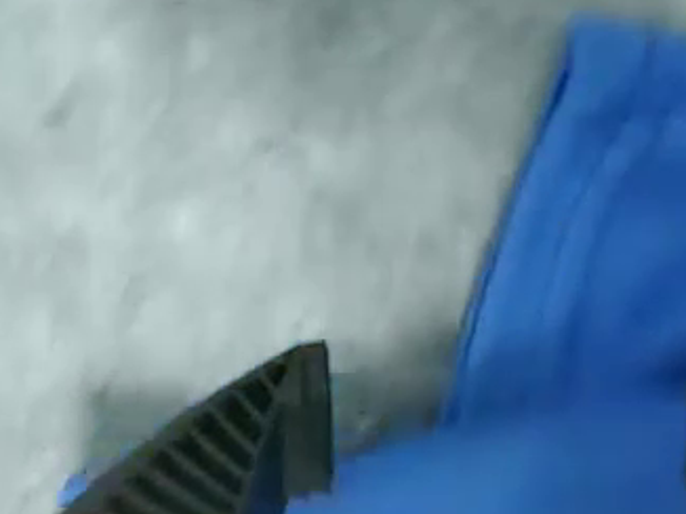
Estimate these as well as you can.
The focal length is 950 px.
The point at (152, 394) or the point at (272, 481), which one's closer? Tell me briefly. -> I'd say the point at (272, 481).
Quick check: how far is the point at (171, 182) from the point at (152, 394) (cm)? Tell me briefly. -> They're about 4 cm apart.
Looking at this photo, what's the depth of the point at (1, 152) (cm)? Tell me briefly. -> 17 cm from the camera.
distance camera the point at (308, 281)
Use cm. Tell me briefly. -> It's roughly 18 cm from the lens.
